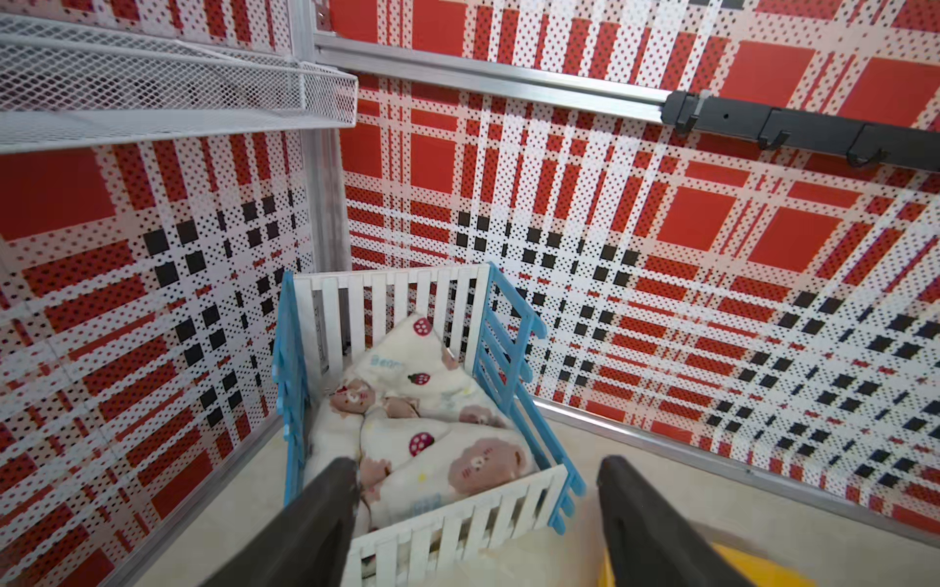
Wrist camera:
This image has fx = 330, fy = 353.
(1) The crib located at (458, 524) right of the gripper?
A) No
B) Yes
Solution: A
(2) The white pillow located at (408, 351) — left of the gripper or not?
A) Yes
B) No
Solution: A
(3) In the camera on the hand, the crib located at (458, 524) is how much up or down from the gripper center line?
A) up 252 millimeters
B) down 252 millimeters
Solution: B
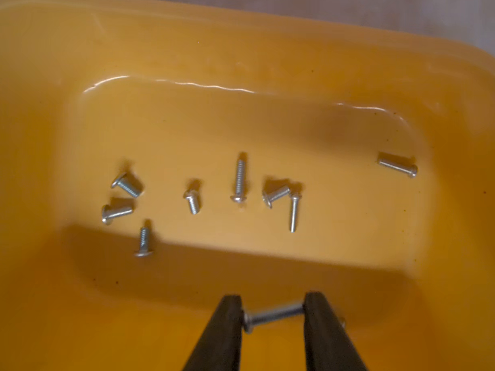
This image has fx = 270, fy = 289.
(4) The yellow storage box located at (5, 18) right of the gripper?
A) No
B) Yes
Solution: A
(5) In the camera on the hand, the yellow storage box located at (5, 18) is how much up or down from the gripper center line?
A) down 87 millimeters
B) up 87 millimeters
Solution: B
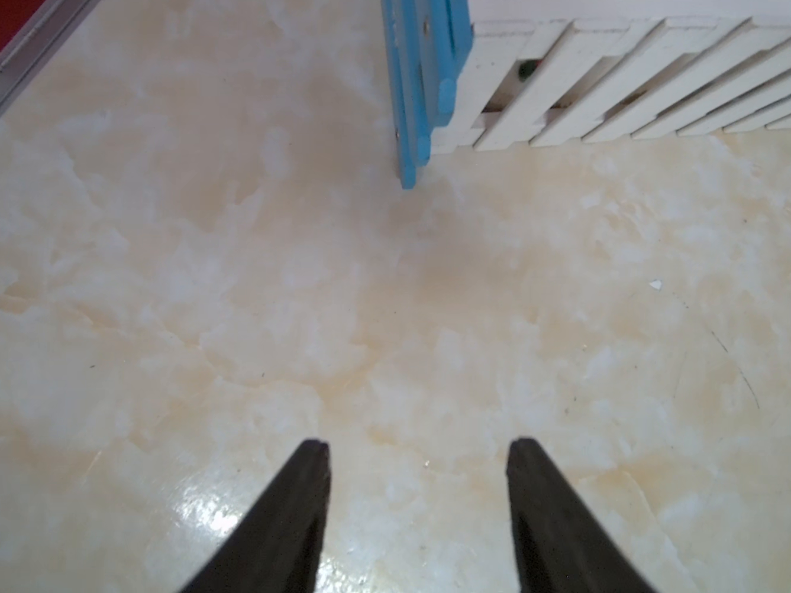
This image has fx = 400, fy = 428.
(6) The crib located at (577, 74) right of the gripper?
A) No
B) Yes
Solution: B
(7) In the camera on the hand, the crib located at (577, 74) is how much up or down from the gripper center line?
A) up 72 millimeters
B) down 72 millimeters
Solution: A
